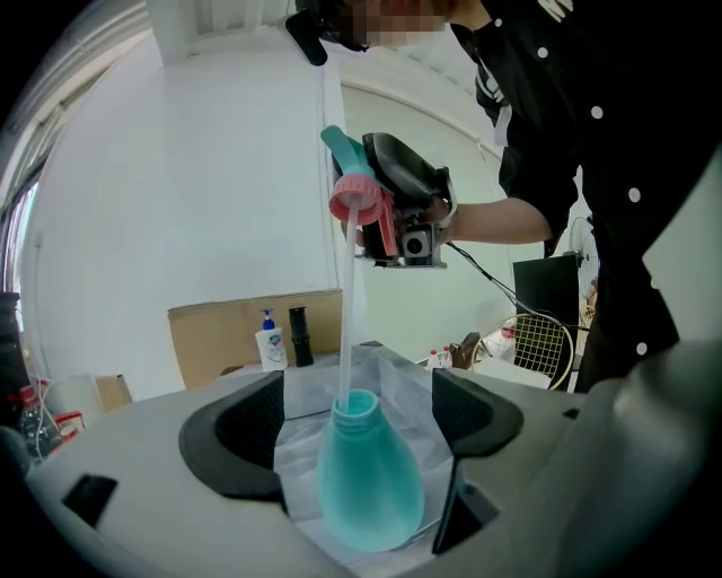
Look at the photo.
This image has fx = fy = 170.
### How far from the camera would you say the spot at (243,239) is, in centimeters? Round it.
50 centimeters.

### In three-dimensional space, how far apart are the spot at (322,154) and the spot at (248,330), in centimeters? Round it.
72 centimeters

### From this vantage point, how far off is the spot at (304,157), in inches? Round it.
I'd say 22 inches.

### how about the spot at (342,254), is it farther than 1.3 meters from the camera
Nope.

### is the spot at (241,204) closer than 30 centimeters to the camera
Nope.

